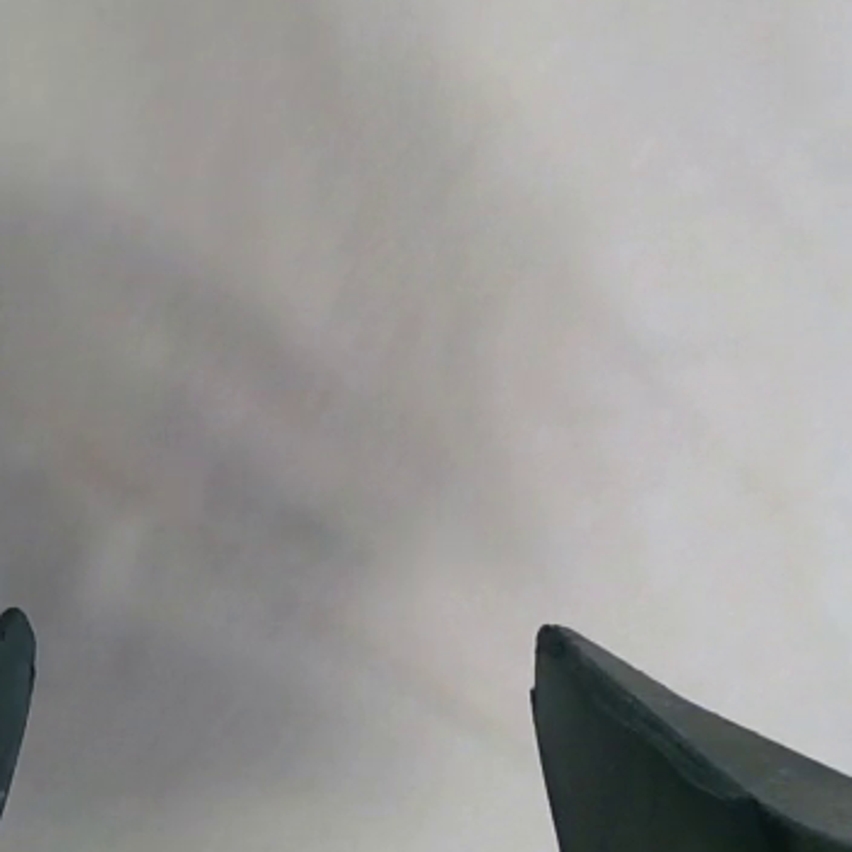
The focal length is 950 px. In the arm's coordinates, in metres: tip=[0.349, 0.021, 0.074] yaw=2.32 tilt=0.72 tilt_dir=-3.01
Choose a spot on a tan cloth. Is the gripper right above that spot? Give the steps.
Tan cloth: at (311, 320)
Spot straight below the gripper: (157, 530)
Error right in the picture ≈ 0.035 m
Error up in the picture ≈ 0.042 m
Picture right, in the arm's axes = (cos(yaw), sin(yaw)) = (cos(2.32), sin(2.32)) = (-0.681, 0.732)
Picture up, in the arm's axes = (-sin(yaw), cos(yaw)) = (-0.732, -0.681)
Move = error right * picture right + error up * picture up = 0.035 * (-0.681, 0.732) + 0.042 * (-0.732, -0.681) = (-0.055, -0.003) m
New position = tip + move = (0.349, 0.021) + (-0.055, -0.003) = (0.294, 0.018) m
Length of the move = sqrt((-0.055)^2 + (-0.003)^2) = 0.055 m
Lined up (within 0.02 m)? 0.055 >= 0.02, so no
